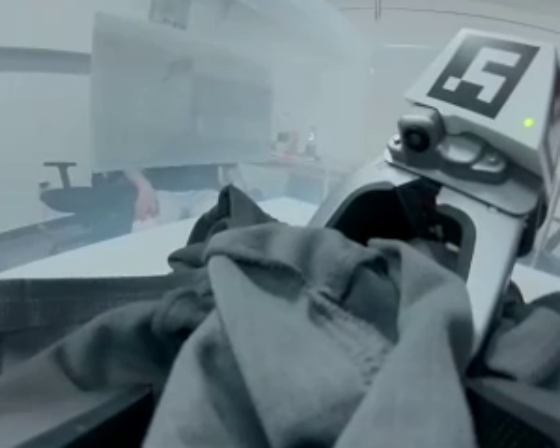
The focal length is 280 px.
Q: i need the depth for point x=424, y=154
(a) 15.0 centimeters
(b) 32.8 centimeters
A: (a) 15.0 centimeters
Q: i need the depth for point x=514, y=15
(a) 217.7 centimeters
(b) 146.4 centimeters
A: (b) 146.4 centimeters
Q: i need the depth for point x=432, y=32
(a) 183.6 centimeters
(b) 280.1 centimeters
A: (a) 183.6 centimeters
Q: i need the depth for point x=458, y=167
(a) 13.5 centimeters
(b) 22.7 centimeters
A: (a) 13.5 centimeters
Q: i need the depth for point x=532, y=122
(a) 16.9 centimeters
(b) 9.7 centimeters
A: (b) 9.7 centimeters
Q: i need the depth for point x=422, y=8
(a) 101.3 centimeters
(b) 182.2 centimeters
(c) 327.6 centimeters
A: (b) 182.2 centimeters
